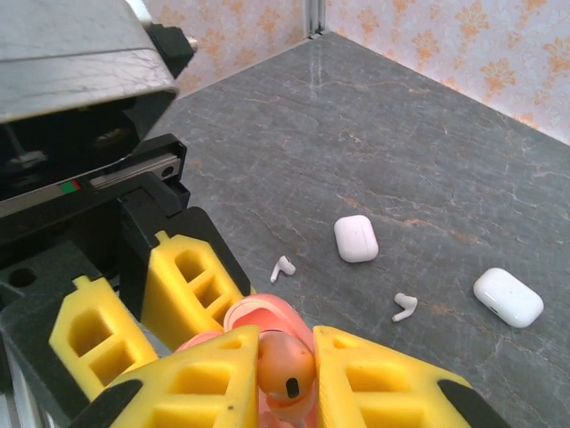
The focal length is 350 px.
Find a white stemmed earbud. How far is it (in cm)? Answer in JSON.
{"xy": [408, 302], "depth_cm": 35.6}
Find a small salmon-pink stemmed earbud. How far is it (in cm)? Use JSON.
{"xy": [286, 361], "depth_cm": 8.2}
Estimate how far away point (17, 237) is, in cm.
9.6
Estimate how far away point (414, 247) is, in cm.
40.9
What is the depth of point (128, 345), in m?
0.099
